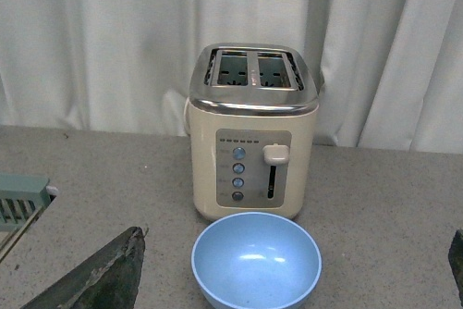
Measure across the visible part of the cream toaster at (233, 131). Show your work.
Real size ≈ 14.5 cm
Edges: (189, 131), (313, 131)
Size in pixels = 313 - 189 = 124 px
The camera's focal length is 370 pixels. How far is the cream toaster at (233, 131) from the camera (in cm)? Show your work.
Distance from the camera = focal length × real size / size in pixels = 370 × 14.5 / 124 = 43.3 cm
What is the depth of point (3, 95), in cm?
69.3
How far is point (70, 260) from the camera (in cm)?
44.0
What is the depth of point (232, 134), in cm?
41.2
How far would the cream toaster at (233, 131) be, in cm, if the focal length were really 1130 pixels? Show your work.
Distance from the camera = focal length × real size / size in pixels = 1130 × 14.5 / 124 = 132.1 cm
